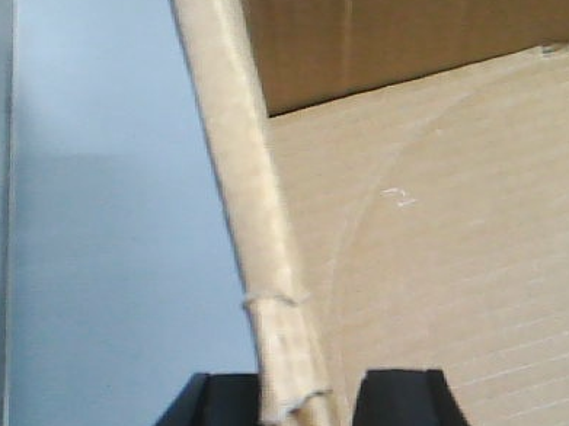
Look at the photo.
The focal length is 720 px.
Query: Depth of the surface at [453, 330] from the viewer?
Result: The surface at [453, 330] has a depth from the camera of 29.2 cm.
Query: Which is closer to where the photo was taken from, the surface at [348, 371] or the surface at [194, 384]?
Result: When the surface at [348, 371] and the surface at [194, 384] are compared by distance to the camera, the closer is the surface at [194, 384].
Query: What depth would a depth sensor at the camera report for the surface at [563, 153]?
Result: In camera coordinates, the surface at [563, 153] has a depth of 32.7 cm.
